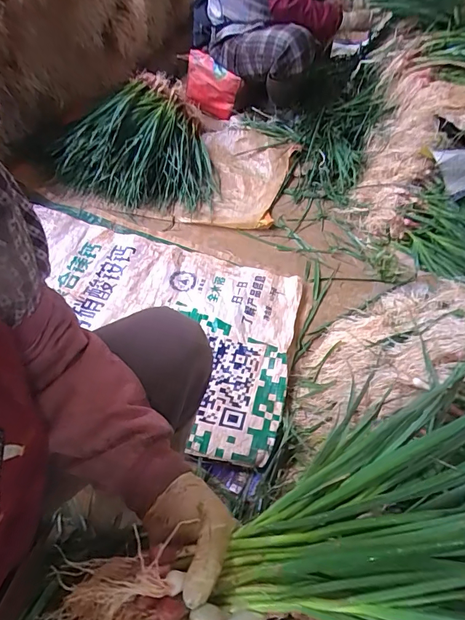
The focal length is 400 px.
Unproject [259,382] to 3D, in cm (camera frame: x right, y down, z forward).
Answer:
(5.9, 16.2, 88.1)

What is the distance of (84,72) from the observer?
1406 mm

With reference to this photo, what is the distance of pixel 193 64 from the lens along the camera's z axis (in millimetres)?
1578

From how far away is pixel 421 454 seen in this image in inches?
14.66

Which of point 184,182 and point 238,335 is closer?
point 238,335

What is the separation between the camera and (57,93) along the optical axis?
4.286ft

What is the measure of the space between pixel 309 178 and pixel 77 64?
0.907 meters

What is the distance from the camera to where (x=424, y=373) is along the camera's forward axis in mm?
510

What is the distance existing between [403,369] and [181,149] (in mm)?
1107

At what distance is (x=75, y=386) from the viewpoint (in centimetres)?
35.2

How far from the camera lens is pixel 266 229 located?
1230 millimetres

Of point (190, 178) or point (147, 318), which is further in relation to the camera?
point (190, 178)

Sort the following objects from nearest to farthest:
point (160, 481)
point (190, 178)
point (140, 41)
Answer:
1. point (160, 481)
2. point (190, 178)
3. point (140, 41)

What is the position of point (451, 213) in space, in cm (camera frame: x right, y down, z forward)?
(64.6, -28.3, 116.8)

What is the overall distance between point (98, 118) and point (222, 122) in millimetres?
566

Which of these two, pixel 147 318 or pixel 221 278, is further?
pixel 221 278

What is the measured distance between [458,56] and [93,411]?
1302mm

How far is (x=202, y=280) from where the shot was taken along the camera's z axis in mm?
1073

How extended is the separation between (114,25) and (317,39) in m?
0.860

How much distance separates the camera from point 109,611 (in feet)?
0.890

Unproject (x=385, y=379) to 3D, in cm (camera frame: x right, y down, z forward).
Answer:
(20.2, 9.2, 52.3)

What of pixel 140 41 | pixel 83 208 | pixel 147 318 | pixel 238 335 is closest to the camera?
pixel 147 318

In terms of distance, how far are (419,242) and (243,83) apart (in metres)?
0.881
